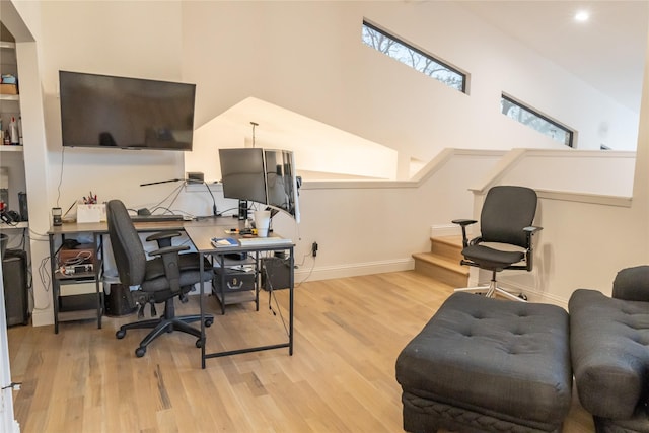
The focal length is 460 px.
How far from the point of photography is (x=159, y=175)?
3.94 metres

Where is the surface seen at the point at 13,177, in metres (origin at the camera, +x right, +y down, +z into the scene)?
(-2.42, -0.30, 3.58)

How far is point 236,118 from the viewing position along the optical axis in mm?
6242

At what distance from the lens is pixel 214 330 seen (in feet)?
11.2

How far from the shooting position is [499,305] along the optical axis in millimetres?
2674

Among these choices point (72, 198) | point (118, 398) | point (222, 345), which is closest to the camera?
point (118, 398)

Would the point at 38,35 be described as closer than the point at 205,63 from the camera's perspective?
Yes

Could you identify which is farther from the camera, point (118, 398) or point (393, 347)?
point (393, 347)

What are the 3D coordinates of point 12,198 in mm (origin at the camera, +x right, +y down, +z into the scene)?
(-2431, -142, 3576)

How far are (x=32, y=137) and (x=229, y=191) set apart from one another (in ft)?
4.78

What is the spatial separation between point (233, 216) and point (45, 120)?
64.3 inches

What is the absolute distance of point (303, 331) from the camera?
3.41 m

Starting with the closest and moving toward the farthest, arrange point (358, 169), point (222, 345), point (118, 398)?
point (118, 398), point (222, 345), point (358, 169)

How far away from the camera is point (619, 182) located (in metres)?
5.70

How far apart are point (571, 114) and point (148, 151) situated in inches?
249

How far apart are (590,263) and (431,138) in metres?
2.91

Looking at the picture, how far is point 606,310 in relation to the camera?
2449mm

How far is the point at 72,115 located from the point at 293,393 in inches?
101

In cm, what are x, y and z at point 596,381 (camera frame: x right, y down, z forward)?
(108, 66, 182)

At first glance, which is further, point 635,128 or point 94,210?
point 635,128

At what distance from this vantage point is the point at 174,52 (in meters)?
3.85

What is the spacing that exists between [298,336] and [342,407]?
967 mm

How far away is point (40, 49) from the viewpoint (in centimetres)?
339
